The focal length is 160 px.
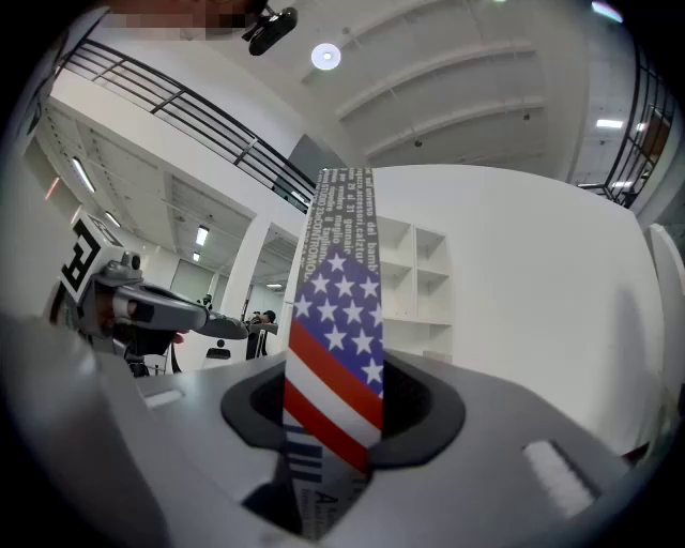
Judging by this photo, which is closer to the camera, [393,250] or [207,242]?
[393,250]

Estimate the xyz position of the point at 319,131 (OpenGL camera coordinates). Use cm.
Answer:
(-56.6, 327.8, -306.1)

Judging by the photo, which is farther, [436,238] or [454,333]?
[436,238]

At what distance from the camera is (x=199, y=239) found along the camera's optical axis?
8.708 ft

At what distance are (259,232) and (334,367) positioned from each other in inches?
86.01

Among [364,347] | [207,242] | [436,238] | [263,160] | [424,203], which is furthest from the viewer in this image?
[207,242]

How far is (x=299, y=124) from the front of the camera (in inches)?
112.42

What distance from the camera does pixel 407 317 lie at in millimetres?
865

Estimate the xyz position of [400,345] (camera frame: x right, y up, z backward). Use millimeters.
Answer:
(406, -526, -1056)

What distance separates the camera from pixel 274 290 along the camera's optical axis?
595.6 cm

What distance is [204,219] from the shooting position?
238.9cm

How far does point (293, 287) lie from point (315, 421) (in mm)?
761

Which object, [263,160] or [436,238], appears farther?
[263,160]

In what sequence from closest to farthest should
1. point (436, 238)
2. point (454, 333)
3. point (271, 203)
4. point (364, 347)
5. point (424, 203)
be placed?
1. point (364, 347)
2. point (454, 333)
3. point (436, 238)
4. point (424, 203)
5. point (271, 203)

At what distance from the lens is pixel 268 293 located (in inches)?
233.27

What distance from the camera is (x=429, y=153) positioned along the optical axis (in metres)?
3.444

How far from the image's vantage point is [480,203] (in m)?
1.043

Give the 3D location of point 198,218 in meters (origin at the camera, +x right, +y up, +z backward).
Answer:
(-2.715, 0.980, -2.344)

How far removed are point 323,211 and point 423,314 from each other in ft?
3.939

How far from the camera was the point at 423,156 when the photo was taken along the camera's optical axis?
357.9cm

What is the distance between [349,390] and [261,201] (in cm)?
237.8

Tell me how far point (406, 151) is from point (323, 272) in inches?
201.78

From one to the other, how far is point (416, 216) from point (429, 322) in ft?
3.041
